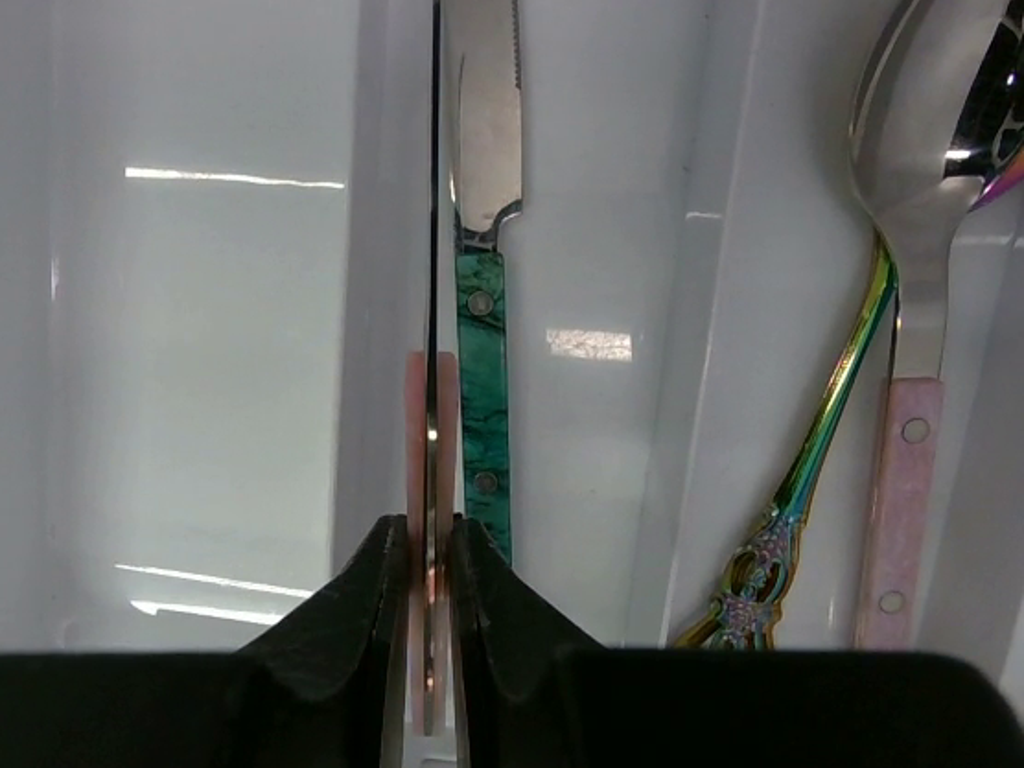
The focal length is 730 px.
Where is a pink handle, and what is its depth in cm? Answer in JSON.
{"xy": [916, 398], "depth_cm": 17.3}
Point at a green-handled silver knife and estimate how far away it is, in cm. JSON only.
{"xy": [477, 67], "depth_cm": 17.5}
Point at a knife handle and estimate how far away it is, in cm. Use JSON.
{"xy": [477, 267], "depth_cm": 18.2}
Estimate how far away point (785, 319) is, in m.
0.18
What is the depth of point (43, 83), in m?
0.18
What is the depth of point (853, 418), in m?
0.19
